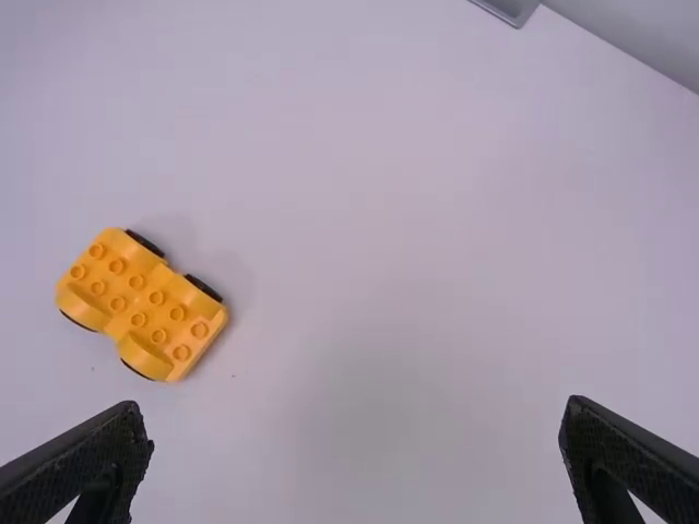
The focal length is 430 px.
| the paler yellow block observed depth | 248 millimetres. |
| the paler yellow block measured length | 95 millimetres. |
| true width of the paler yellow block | 51 millimetres. |
